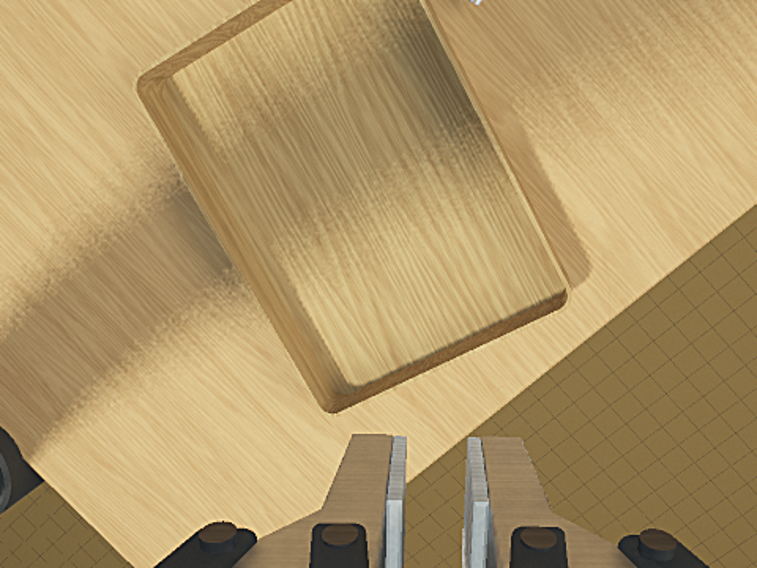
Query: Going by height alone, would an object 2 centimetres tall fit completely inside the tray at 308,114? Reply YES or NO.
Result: YES
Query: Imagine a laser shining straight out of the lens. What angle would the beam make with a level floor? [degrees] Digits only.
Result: 72
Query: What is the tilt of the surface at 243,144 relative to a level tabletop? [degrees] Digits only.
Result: 0
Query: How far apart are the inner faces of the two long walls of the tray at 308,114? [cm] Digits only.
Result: 18
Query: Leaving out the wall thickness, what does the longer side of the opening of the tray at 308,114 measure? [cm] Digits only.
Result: 25
